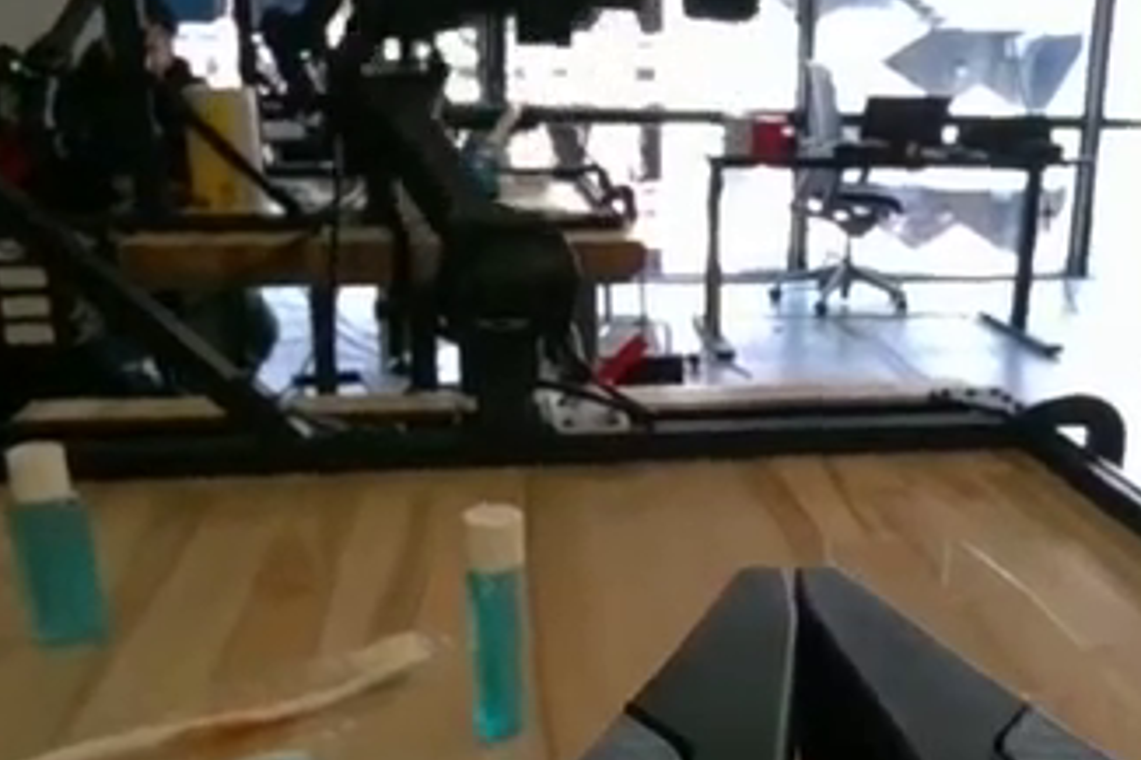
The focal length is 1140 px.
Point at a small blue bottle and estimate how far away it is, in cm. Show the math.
Location: (54, 534)
Edge pixels: (34, 442), (73, 645)
Span in pixels = √((73 - 34)² + (645 - 442)²) = 207 px
True span ≈ 9.4 cm
Depth = focal length × true span / span in pixels = 1140 × 9.4 / 207 = 51.8 cm
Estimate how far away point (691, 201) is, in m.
4.432
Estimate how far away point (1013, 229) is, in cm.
464.7
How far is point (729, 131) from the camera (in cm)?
428.5
